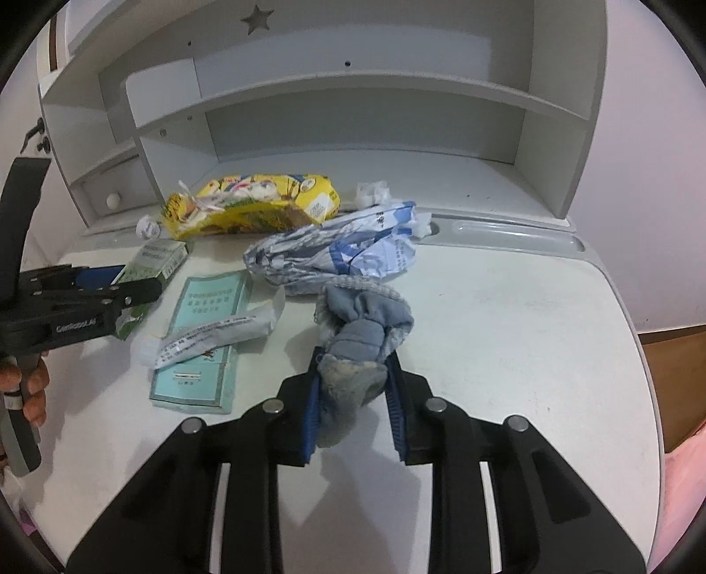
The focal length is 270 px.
Please tell me the depth of pixel (416, 408) as seen from the camera. Report lengths in cm.
Answer: 7.8 cm
Please tell me the depth of pixel (586, 262) as seen from the camera. Report lengths in cm.
Answer: 19.0 cm
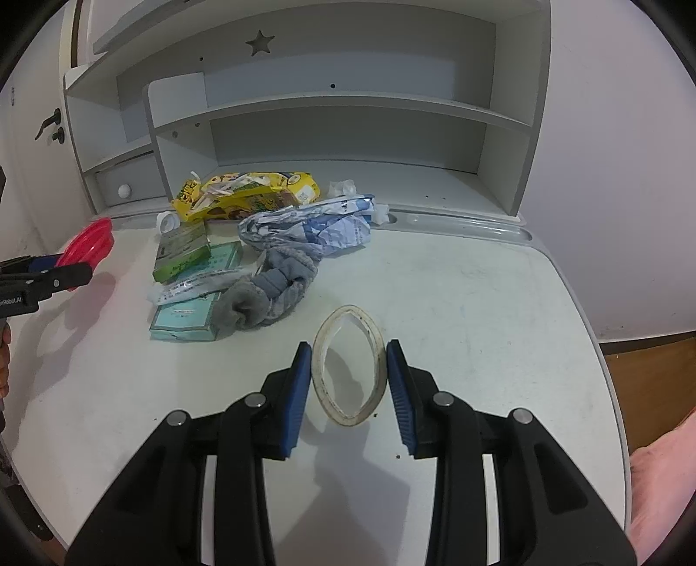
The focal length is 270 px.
Please tell me the depth of pixel (262, 166) as seen from the camera. Report lengths in cm.
Answer: 41.4 cm
Please tell me the depth of pixel (443, 434) as seen from the camera. Report lengths in cm.
Answer: 6.5 cm
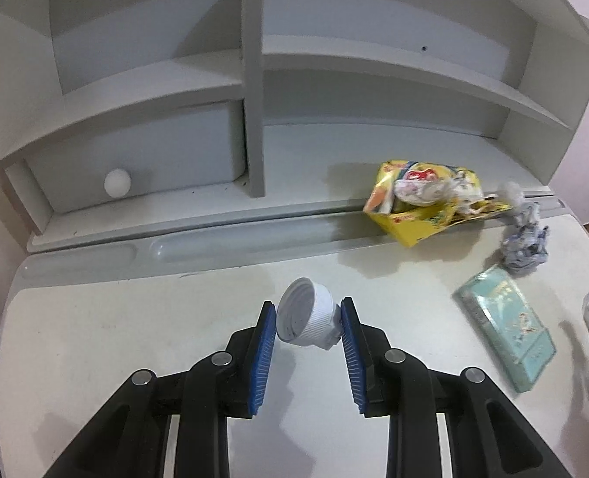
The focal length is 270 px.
Please tell me the depth of pixel (140, 270) as seen from the camera. Report lengths in cm.
Answer: 18.0 cm
Please tell me the depth of pixel (352, 284) as seen from the camera. Report lengths in cm.
Answer: 18.2 cm
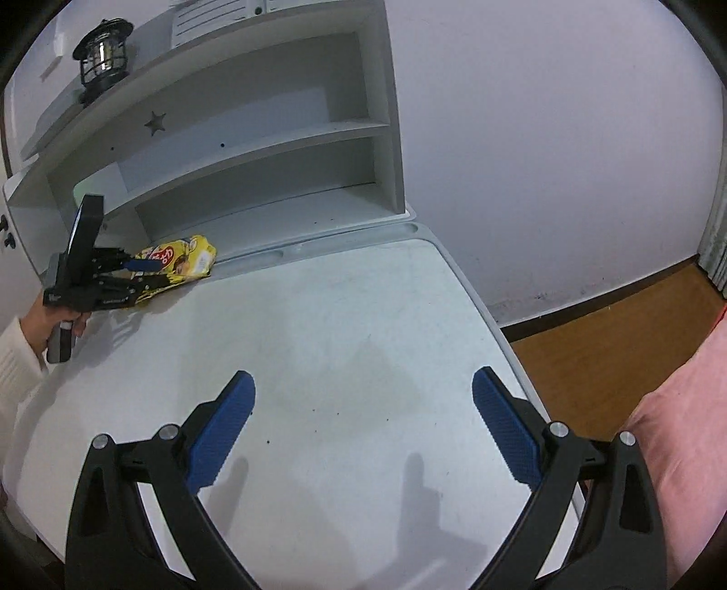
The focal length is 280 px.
Please tell me the depth of pixel (295, 513) as seen from the camera. Report lengths in cm.
Answer: 12.1 cm
Please tell me the depth of pixel (200, 92) as seen from the camera. Report lengths in cm.
Answer: 30.0 cm
